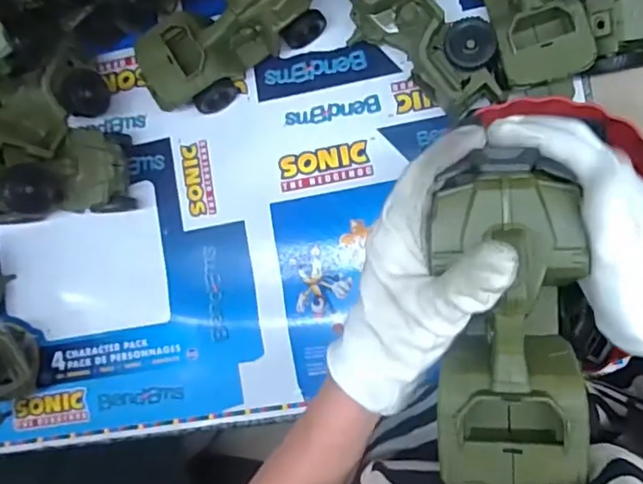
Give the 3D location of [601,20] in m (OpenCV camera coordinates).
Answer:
(0.237, -0.187, 0.448)

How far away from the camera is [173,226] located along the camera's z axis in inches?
23.86

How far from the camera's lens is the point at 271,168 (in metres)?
0.582

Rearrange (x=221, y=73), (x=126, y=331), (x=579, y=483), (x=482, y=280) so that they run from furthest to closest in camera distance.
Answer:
(x=126, y=331) → (x=221, y=73) → (x=579, y=483) → (x=482, y=280)

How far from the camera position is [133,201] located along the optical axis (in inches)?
23.96

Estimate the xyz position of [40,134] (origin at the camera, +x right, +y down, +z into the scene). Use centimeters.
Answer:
(-26.2, -10.1, 55.0)

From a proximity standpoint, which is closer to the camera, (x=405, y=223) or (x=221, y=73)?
(x=405, y=223)

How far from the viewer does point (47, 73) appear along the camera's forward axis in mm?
539

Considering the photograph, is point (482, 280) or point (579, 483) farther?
point (579, 483)

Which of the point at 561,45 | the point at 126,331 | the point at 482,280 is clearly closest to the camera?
the point at 482,280

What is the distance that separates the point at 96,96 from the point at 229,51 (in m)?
0.138

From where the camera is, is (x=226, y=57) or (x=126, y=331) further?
(x=126, y=331)

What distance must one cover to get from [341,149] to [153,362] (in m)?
0.301

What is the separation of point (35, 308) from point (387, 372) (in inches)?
19.02

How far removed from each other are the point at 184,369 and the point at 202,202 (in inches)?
6.97

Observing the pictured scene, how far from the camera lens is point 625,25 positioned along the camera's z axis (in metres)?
0.447

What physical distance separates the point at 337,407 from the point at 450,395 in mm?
70

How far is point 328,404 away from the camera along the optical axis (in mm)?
332

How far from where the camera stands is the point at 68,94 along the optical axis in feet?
1.849

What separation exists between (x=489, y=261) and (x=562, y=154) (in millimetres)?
80

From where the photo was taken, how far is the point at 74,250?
2.110 ft

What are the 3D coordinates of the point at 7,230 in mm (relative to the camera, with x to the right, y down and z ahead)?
(-349, -13, 656)

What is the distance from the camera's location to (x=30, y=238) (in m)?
0.655
